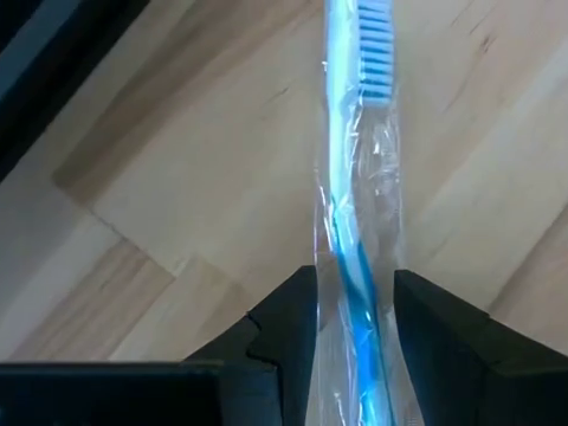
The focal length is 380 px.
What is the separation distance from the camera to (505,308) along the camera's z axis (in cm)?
11.0

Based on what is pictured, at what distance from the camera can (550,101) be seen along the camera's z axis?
10.5 centimetres

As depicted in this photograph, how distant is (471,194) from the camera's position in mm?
108

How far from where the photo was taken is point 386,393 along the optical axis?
0.112 m

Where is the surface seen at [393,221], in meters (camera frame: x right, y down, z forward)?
(0.032, 0.003, 0.109)

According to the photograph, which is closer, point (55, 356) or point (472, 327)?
point (472, 327)

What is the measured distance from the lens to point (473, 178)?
0.107 meters

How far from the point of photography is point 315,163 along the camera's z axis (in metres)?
0.107

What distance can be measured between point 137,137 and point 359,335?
83 mm

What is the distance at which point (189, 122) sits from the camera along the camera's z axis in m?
0.107

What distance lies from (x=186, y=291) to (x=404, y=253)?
6.4 centimetres

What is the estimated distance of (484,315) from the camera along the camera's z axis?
2.83 inches

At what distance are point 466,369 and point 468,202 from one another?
0.060 meters

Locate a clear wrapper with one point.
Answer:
(356,178)

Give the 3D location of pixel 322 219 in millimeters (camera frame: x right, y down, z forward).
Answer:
(11, 2, 109)

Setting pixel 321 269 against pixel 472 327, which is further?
pixel 321 269

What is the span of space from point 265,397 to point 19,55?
9.3 cm
